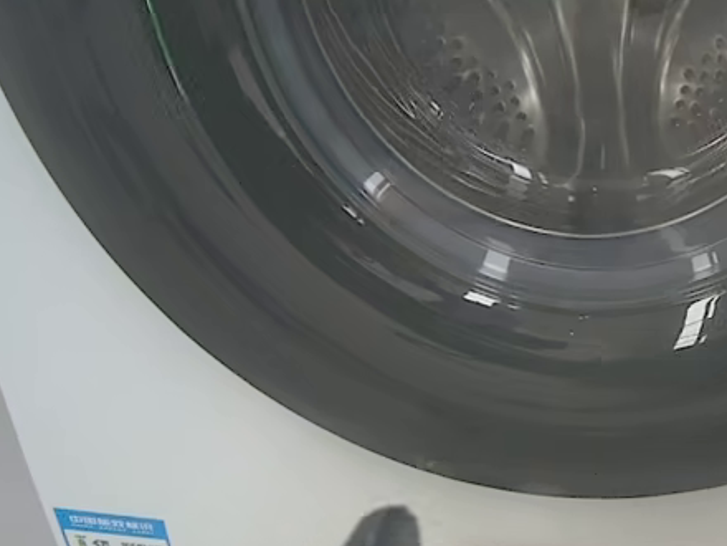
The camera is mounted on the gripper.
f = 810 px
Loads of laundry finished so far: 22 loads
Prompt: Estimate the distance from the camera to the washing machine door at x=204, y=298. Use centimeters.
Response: ~42.0 cm

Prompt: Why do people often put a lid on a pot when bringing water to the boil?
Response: A lid keeps the heat in, so the water boils faster and uses less energy.

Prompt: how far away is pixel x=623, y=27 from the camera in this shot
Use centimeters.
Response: ~39.7 cm

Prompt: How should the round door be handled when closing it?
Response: Push it shut gently, without slamming.

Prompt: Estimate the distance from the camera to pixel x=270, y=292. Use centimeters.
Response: ~41.4 cm

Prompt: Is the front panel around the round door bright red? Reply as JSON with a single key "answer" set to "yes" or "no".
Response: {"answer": "no"}

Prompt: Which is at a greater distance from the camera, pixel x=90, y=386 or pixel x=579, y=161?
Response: pixel x=90, y=386

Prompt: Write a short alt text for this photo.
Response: A close-up of the lower part of a white front-loading washing machine with a dark-rimmed round glass door.

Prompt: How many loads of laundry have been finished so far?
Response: 22 loads

